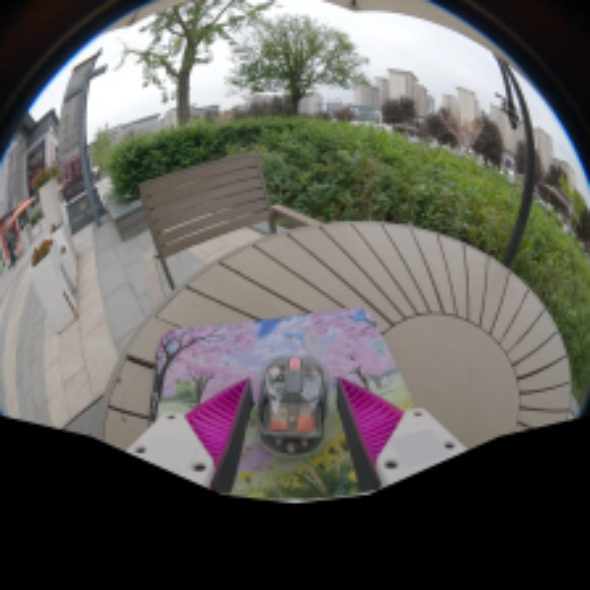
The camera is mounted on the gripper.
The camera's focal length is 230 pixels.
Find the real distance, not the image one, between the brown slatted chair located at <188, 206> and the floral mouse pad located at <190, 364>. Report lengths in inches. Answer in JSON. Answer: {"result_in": 27.7}
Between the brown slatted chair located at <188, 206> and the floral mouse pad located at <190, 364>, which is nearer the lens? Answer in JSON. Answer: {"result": "floral mouse pad"}
